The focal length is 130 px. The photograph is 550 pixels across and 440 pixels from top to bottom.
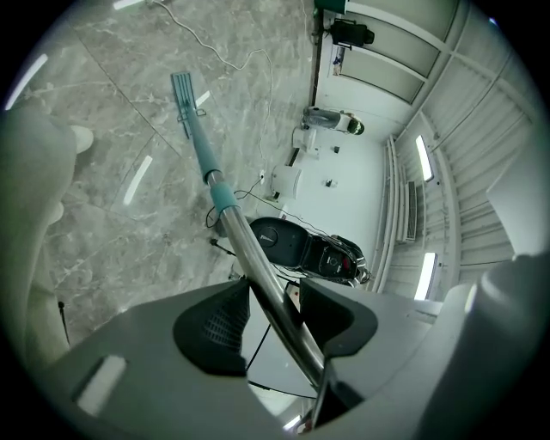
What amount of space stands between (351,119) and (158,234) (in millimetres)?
3791

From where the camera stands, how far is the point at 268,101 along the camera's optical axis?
3.715 feet

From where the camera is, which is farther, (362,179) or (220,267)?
(362,179)

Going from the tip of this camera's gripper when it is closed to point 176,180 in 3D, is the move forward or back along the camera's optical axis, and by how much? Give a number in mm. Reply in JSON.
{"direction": "forward", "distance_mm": 518}

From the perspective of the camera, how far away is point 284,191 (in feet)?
7.850

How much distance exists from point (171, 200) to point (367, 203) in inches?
136.11

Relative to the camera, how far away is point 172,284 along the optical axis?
2.684ft

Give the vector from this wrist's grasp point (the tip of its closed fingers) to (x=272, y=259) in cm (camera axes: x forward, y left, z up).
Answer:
(82.4, 1.9, -25.0)

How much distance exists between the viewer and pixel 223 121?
0.753 metres

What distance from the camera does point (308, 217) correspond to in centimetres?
274.2

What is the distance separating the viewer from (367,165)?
2.899m

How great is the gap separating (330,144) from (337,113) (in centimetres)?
91.8

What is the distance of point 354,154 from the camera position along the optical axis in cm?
302.4

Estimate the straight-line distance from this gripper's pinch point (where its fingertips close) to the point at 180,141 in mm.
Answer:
822

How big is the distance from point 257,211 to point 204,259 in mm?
1179

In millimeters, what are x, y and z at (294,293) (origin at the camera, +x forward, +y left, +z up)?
(1132, -190, -712)

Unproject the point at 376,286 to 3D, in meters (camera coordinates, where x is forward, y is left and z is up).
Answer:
(2.031, -2.052, -1.358)

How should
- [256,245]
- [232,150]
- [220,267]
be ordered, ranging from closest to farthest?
[256,245] → [232,150] → [220,267]

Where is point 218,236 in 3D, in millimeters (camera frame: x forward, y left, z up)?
(1302, 587, -188)

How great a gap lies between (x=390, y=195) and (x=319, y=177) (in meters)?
1.782

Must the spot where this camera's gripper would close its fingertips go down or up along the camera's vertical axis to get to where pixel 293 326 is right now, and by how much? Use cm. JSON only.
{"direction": "down", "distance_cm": 2.7}

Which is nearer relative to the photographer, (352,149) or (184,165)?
(184,165)

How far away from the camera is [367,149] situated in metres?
3.026

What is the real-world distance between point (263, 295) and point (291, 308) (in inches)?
0.97

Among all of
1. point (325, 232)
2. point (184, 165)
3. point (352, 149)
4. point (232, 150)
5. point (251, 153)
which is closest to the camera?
point (184, 165)

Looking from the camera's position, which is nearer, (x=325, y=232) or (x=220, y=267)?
(x=220, y=267)

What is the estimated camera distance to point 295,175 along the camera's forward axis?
209.1cm
